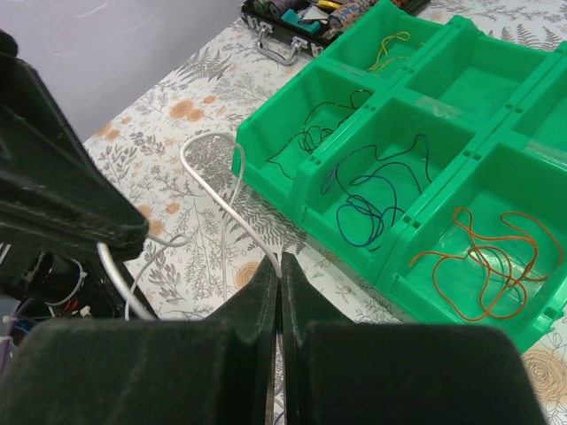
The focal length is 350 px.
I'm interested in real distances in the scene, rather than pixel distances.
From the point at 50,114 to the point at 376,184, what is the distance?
0.36m

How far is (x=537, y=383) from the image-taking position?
0.29 meters

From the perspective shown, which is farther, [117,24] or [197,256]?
[117,24]

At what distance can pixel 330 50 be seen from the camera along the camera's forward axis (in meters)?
0.46

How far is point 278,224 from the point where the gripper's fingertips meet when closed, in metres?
0.29

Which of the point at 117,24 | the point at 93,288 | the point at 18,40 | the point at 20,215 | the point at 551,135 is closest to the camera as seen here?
the point at 20,215

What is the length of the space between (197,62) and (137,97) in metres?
0.15

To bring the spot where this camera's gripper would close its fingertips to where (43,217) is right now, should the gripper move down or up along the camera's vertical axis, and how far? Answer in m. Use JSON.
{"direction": "up", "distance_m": 0.019}

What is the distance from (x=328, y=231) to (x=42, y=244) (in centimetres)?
29.7

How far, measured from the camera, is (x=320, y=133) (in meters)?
0.45

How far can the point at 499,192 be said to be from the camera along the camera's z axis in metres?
0.36

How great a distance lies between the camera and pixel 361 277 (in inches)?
13.62

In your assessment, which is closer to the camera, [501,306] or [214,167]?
[501,306]

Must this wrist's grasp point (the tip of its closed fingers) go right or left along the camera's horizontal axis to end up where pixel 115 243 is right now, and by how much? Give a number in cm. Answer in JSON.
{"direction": "left", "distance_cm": 4.6}

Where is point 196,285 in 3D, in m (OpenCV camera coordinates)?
(-0.108, 0.085, 0.429)

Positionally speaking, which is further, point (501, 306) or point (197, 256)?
point (197, 256)

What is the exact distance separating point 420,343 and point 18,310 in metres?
0.60

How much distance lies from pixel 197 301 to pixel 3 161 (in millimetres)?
355

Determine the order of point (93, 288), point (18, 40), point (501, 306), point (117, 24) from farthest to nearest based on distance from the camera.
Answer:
point (117, 24) > point (18, 40) > point (93, 288) > point (501, 306)

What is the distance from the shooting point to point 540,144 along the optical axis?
1.006 ft

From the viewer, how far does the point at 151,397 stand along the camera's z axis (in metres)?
0.03

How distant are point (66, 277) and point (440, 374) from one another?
1.689ft

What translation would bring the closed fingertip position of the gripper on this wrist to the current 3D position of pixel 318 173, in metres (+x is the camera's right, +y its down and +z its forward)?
(0.038, -0.065, 0.217)

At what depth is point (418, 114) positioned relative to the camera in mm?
372

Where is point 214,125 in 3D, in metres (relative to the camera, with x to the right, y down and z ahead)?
(-0.113, -0.150, 0.571)

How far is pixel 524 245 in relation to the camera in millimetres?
340

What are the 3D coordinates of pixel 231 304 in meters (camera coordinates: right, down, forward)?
(-0.013, 0.023, 0.090)
